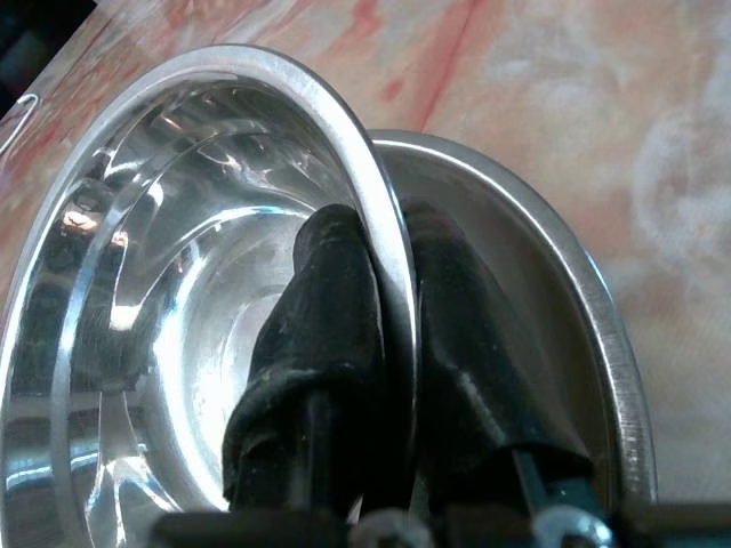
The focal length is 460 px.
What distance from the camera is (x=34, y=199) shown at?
37.0cm

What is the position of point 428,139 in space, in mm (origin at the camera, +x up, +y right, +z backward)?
(38, 19, -139)

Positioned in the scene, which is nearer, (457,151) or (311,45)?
(457,151)

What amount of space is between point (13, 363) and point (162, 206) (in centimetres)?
6.6

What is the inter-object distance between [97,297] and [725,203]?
193 mm

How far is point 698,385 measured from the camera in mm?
104

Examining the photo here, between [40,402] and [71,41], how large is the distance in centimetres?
64.0

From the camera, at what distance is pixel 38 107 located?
0.511m

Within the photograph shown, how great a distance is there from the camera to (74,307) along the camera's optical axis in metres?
0.154

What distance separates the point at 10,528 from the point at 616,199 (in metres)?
0.200

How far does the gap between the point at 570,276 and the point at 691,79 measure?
9.8cm

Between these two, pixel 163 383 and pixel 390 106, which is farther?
pixel 390 106

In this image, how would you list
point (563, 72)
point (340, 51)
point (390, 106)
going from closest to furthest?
point (563, 72) < point (390, 106) < point (340, 51)

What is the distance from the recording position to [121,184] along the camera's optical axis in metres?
0.143

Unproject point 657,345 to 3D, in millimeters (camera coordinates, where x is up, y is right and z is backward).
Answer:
(-20, 72, -112)

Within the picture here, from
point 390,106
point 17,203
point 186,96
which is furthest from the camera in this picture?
point 17,203

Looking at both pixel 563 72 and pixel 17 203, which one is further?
pixel 17 203

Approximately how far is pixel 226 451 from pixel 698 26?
0.622 ft

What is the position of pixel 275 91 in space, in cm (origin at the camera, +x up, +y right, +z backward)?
(3.5, -1.8, -9.3)

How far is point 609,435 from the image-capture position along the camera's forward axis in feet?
0.276

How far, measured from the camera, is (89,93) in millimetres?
449

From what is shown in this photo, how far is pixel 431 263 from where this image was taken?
0.212ft

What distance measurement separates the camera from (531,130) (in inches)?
6.41
